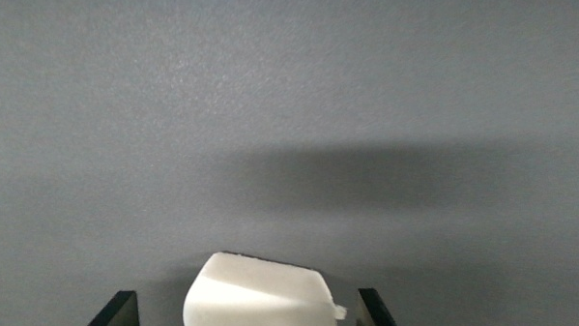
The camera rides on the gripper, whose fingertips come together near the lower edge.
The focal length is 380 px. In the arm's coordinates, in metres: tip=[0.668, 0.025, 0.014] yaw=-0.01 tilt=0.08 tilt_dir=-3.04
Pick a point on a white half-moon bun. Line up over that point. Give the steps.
White half-moon bun: at (259, 318)
Where the gripper would land: (249, 314)
Error right in the image ≈ 0.006 m
Error up in the image ≈ 0.003 m
Image right, in the arm's axes = (cos(yaw), sin(yaw)) = (cos(-0.01), sin(-0.01)) = (1.000, -0.010)
Image up, in the arm's axes = (-sin(yaw), cos(yaw)) = (0.010, 1.000)
Move = error right * image right + error up * image up = 0.006 * (1.000, -0.010) + 0.003 * (0.010, 1.000) = (0.006, 0.003) m
Target = tip + move = (0.668, 0.025) + (0.006, 0.003) = (0.674, 0.028) m
Distance to move = sqrt(0.006^2 + 0.003^2) = 0.007 m
Already lined up (within 0.02 m)? 0.007 < 0.02, so yes
